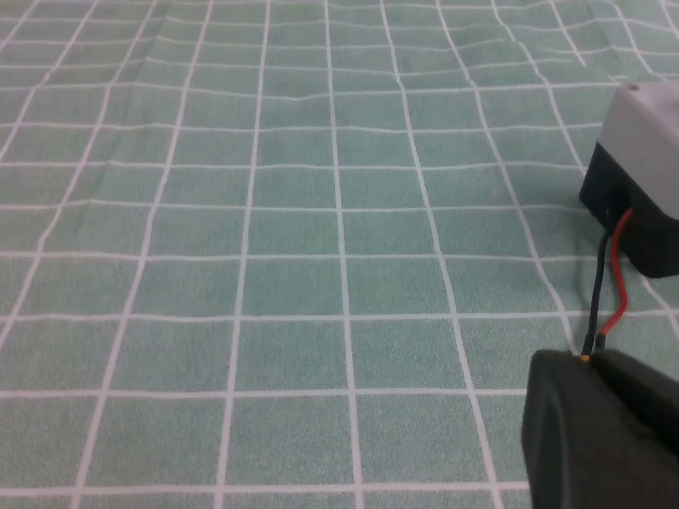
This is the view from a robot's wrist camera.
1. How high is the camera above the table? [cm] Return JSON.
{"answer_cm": 21.1}
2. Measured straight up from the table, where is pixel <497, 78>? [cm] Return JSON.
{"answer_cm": 0.0}
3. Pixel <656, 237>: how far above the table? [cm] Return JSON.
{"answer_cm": 1.9}
